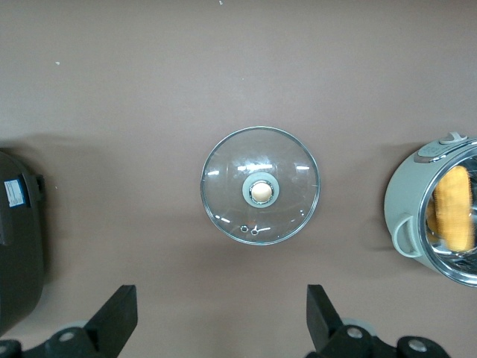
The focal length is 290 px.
Please work out how wide the beige knob @ 261,192 is. [centimeters] approx. 4.0 cm
Estimate the distance from the camera to the beige knob @ 261,192. [centimeters] approx. 53.0 cm
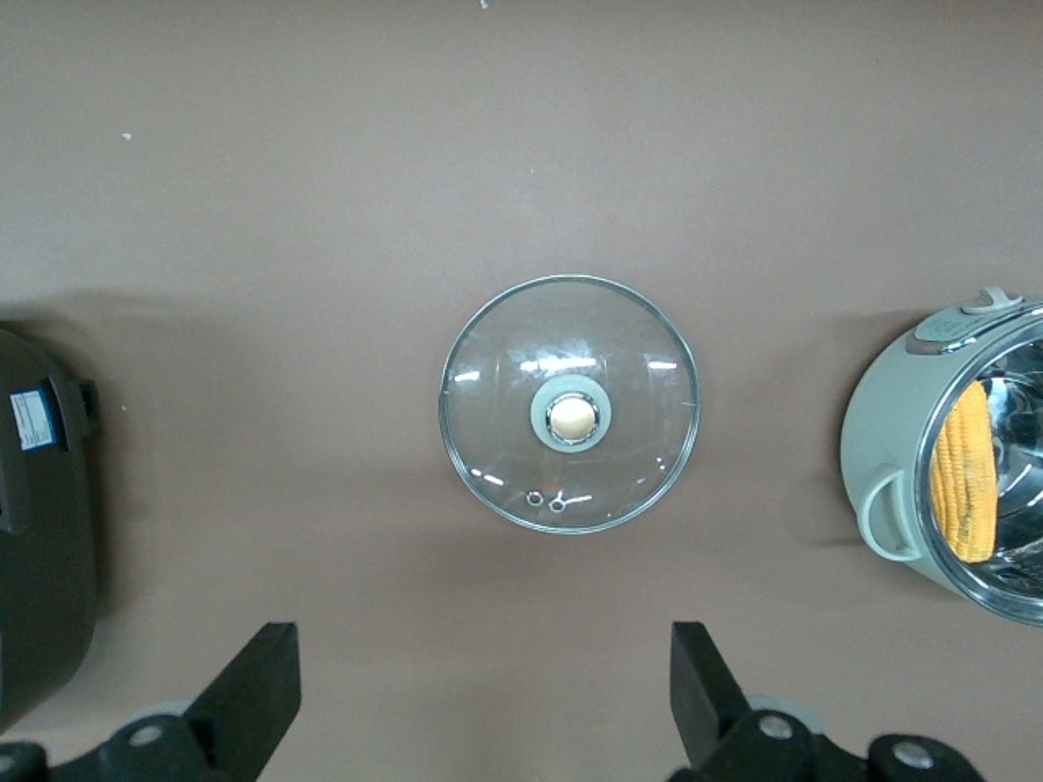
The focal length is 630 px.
Please work out how wide the lid @ 571,399 is. [centimeters] approx. 23.7 cm
Estimate the distance from the camera to the lid @ 571,399. [centimeters] approx. 53.0 cm
